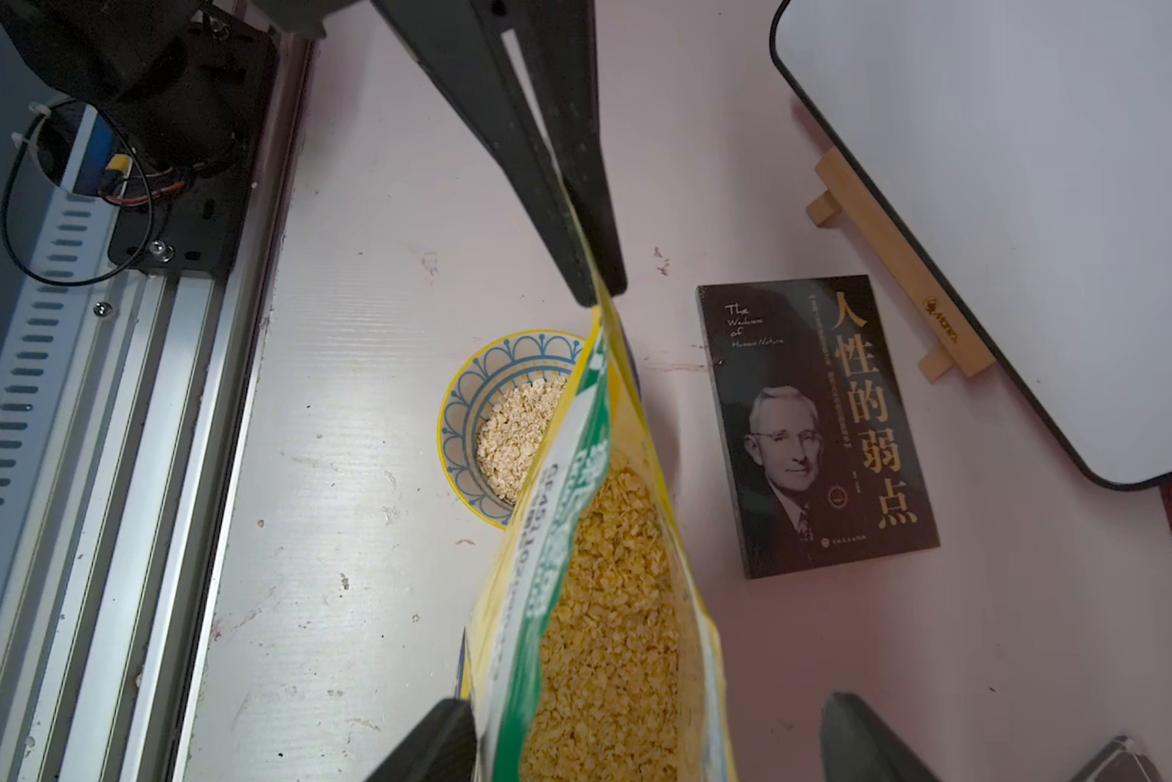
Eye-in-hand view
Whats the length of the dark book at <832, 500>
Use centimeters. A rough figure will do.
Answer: I'd guess 21 cm.
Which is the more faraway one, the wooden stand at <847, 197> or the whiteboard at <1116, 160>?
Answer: The wooden stand is farther.
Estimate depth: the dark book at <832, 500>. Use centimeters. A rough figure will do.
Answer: Roughly 36 cm.
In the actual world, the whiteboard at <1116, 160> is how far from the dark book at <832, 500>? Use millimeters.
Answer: Around 250 mm, point to point.
